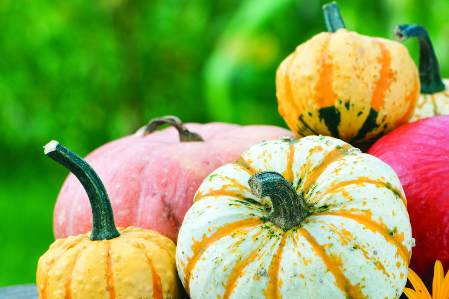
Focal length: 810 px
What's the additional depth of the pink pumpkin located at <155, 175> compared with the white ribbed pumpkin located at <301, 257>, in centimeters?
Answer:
14.0 centimetres
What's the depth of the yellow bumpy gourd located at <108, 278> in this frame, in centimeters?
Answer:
52.1 centimetres
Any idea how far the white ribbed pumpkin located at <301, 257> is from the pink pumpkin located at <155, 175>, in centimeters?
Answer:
18.6 centimetres
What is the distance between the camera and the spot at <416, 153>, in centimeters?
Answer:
59.0 centimetres
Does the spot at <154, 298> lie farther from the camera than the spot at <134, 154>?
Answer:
No
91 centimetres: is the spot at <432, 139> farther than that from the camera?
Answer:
No
